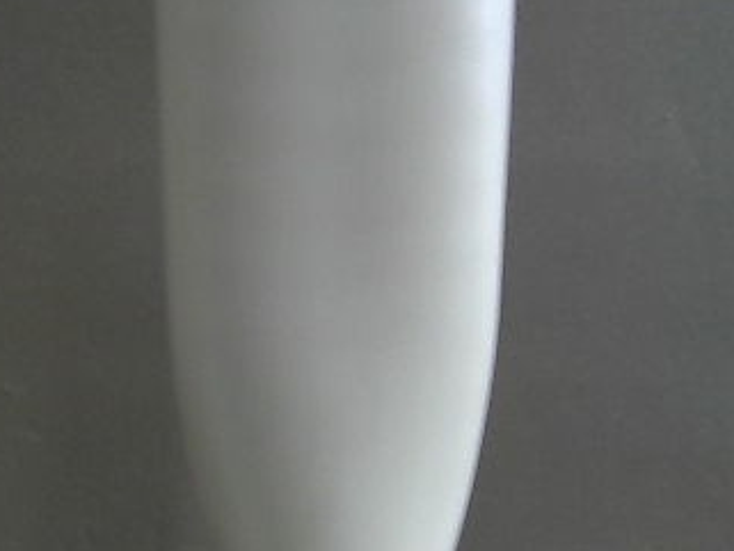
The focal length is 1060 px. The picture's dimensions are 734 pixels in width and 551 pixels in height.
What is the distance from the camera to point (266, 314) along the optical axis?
0.104m

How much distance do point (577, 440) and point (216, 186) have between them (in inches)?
12.24

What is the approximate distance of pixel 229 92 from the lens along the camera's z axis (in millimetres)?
105

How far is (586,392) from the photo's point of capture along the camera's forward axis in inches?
15.49

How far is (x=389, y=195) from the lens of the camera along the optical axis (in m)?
0.104

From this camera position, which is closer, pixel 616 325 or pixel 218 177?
pixel 218 177

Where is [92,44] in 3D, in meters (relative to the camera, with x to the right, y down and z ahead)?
(-0.099, -0.084, 0.374)

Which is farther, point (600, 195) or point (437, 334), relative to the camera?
point (600, 195)

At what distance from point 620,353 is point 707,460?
0.165ft

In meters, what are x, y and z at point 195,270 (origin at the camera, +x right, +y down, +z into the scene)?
(-0.018, 0.000, 0.108)

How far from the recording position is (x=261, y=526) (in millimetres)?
106

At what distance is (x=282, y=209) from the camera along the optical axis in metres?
0.103

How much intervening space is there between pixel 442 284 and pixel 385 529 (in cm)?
2.5

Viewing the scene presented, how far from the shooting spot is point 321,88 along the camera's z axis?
0.102 meters

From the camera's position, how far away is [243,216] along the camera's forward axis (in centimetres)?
10.4

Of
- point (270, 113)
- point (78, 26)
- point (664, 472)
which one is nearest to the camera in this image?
point (270, 113)

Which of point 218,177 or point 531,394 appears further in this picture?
point 531,394

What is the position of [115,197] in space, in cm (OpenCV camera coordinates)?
(-9.2, -2.9, 37.9)

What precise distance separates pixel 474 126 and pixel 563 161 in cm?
28.3

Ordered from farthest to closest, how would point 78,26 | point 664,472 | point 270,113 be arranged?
point 664,472 > point 78,26 > point 270,113

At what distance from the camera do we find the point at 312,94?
0.335 feet
